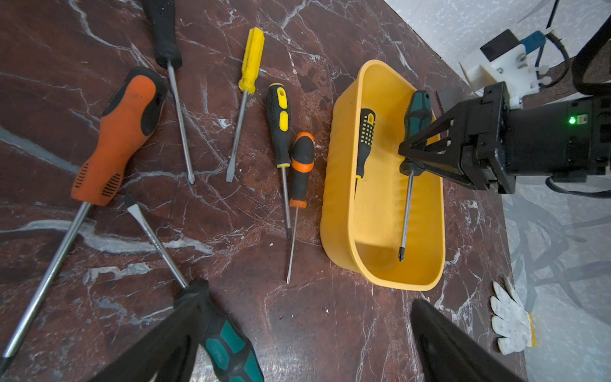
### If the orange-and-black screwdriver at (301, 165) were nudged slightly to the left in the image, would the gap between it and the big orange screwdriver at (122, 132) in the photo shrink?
yes

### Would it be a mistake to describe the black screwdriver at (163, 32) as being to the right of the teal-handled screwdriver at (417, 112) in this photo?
yes

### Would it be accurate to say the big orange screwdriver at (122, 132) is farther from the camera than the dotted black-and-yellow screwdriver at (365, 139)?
no

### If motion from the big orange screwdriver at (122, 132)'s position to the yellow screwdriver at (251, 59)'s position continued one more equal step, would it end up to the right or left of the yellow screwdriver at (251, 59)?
right

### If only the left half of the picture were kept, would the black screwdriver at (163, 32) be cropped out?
no

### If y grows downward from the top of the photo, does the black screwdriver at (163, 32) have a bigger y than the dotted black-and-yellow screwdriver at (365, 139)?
no

